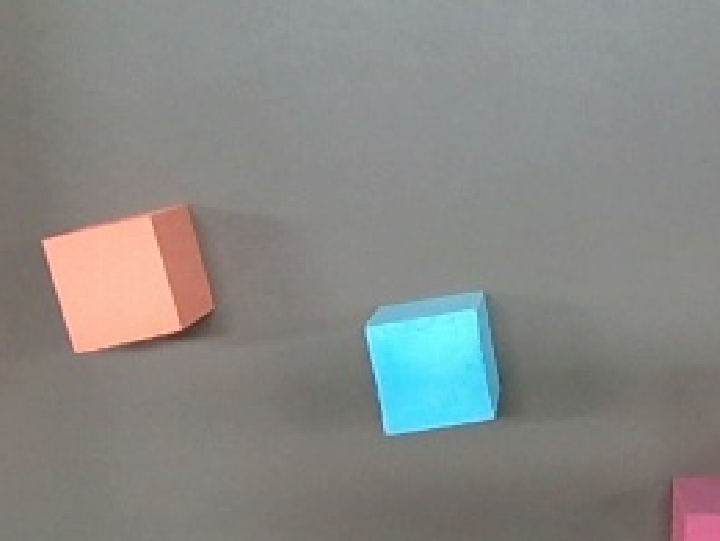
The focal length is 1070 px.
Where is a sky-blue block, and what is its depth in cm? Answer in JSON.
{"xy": [434, 362], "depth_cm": 54.9}
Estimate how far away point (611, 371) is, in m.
0.615
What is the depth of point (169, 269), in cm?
55.5
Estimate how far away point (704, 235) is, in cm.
59.8
